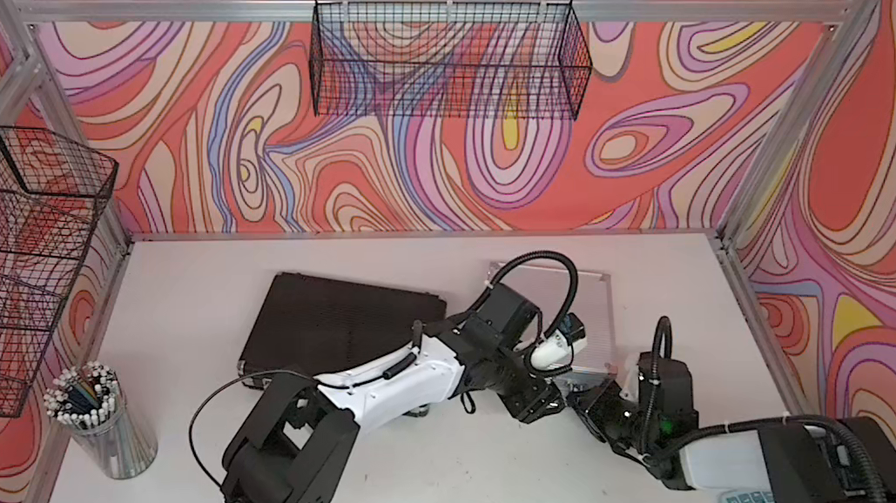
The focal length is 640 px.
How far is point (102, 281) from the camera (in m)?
1.203
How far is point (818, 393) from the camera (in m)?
1.021
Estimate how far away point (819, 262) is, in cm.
101.0
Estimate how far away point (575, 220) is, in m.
1.250
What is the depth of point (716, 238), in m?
1.261
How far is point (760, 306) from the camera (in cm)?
117.5
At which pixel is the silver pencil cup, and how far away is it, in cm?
(97, 412), 79.0 cm
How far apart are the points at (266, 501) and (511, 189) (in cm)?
80.9
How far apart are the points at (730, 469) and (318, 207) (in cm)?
82.5
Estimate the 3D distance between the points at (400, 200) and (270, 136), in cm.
26.8
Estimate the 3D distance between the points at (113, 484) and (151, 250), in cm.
48.6
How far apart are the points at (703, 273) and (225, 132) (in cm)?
90.6
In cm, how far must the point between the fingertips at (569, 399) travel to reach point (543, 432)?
6.9
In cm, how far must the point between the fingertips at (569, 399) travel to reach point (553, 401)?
16.6
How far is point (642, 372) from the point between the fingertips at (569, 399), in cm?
20.3
